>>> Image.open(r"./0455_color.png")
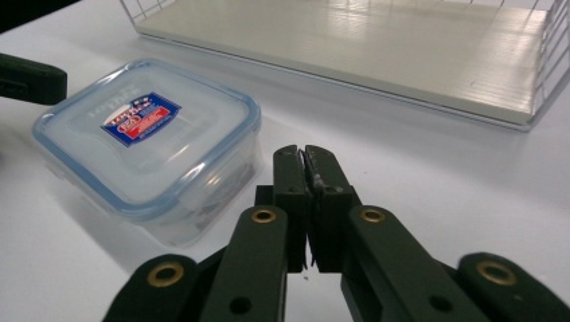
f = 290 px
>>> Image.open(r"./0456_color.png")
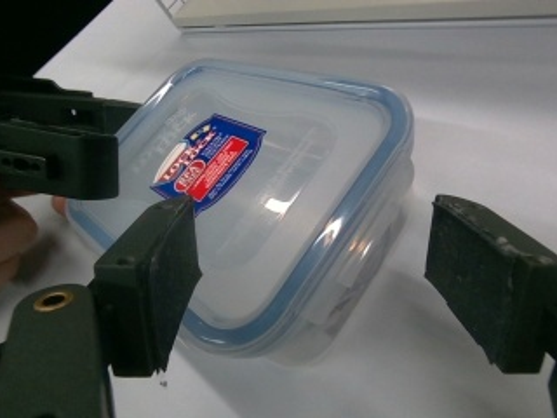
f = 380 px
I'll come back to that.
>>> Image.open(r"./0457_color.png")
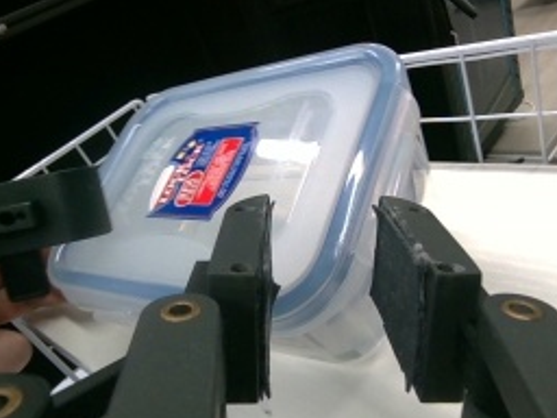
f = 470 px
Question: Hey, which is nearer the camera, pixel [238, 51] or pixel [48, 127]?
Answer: pixel [48, 127]

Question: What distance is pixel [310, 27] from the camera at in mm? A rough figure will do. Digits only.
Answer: 1375

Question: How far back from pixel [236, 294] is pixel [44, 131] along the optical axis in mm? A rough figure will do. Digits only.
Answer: 1022

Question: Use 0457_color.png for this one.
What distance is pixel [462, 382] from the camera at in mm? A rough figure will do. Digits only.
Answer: 78

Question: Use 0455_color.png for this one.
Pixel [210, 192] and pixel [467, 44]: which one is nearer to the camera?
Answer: pixel [210, 192]

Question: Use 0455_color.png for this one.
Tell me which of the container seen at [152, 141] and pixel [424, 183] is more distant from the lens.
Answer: pixel [424, 183]

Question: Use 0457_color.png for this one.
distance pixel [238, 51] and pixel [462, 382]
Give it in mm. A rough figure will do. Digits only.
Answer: 1459

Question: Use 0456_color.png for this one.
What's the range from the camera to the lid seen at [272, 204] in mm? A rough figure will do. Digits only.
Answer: 107

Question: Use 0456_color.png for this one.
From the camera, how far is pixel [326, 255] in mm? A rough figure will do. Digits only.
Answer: 93

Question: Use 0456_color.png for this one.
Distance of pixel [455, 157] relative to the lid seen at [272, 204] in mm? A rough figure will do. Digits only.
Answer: 84

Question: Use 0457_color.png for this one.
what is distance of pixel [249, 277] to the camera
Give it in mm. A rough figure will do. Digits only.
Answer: 77

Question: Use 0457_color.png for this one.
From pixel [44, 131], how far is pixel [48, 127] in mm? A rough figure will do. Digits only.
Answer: 14

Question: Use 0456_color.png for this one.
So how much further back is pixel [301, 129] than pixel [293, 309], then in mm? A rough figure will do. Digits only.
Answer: 26

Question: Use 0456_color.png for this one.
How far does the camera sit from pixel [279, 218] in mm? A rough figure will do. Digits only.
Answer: 104

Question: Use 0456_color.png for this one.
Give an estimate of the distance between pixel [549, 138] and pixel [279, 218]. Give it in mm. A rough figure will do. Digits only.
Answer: 106

